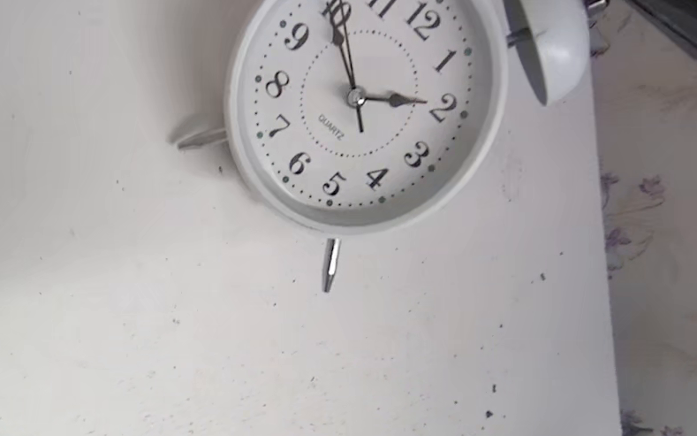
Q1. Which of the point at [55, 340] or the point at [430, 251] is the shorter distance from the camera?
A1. The point at [55, 340]

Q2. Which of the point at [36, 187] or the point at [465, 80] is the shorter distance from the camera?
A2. The point at [36, 187]

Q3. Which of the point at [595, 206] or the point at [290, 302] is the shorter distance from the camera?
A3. The point at [290, 302]

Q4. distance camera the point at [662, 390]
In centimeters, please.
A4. About 71.0 cm

